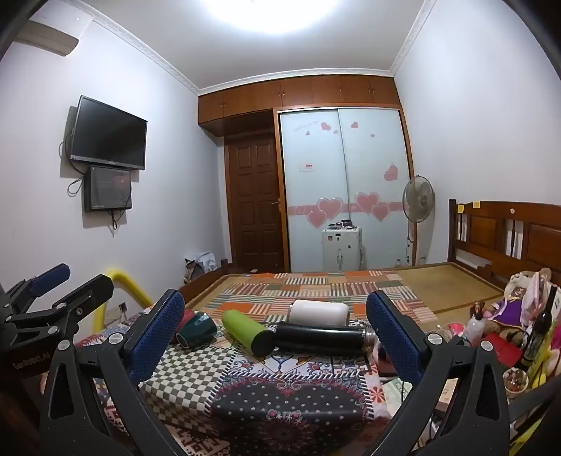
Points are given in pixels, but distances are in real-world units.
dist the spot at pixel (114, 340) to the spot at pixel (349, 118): 2.62 metres
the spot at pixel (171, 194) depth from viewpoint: 1.96 metres
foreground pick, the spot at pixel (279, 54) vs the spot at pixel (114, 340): the spot at pixel (114, 340)
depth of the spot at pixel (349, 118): 2.11 metres
